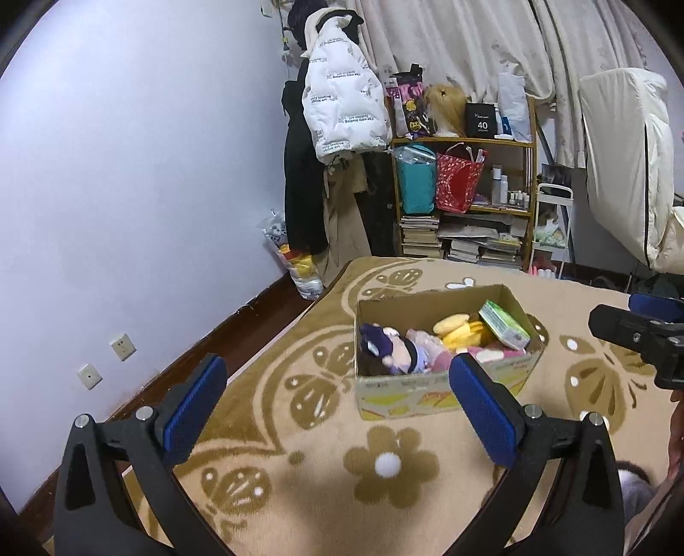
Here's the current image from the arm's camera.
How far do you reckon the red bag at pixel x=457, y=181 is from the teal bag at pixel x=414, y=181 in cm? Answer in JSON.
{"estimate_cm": 19.8}
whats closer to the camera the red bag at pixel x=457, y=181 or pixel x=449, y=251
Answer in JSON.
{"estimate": "red bag at pixel x=457, y=181"}
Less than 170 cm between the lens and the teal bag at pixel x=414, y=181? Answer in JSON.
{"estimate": true}
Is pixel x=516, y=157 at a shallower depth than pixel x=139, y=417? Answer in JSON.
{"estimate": false}
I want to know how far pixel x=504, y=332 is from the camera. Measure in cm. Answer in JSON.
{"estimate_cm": 28.4}
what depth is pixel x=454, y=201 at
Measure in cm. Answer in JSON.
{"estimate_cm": 106.3}
